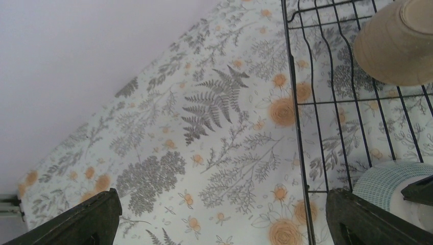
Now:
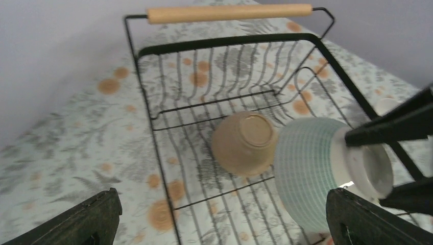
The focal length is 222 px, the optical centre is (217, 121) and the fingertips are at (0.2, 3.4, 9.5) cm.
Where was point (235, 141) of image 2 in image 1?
[391, 34]
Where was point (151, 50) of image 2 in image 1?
out of view
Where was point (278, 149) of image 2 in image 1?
out of view
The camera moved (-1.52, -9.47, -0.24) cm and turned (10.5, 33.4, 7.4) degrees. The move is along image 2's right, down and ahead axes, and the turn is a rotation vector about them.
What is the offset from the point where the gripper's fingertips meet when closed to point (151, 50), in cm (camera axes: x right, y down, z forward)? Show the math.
Match in image 1: out of view, so can't triangulate
Depth ≈ 28.9 cm
Right of the camera ≈ -8.6 cm
Down from the camera ≈ -9.4 cm
Offset = (right, down, depth) − fingertips = (-8.6, -9.4, 28.9) − (0.2, 3.4, 9.5) = (-8.8, -12.8, 19.4) cm
Would closing now pinch that exact spot? no
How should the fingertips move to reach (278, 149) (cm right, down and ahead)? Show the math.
Match in image 1: out of view, so can't triangulate
Depth ≈ 19.9 cm
Right of the camera = (x − centre x) × depth ÷ focal length = (278 − 217) × 19.9 ÷ 222 = 5.5 cm
Down from the camera = (y − centre y) × depth ÷ focal length = (149 − 121) × 19.9 ÷ 222 = 2.5 cm
Offset = (right, down, depth) − fingertips = (5.5, 2.5, 19.9) − (0.2, 3.4, 9.5) = (5.3, -0.9, 10.4) cm
Would closing now pinch that exact spot? no
